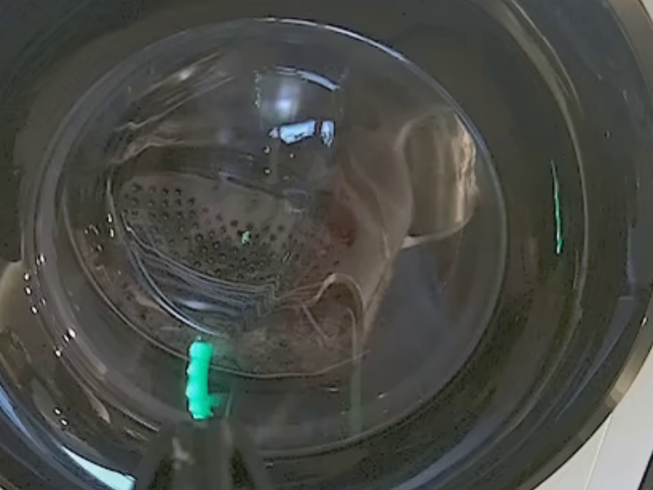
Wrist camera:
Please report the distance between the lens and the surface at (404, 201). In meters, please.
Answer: around 0.48m
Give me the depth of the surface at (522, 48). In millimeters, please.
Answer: around 398mm
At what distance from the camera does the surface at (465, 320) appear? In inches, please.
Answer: around 20in
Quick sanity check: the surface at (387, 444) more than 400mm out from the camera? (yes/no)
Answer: yes
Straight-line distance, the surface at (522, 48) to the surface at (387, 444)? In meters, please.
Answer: around 0.27m
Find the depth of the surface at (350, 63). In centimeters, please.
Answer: around 44cm
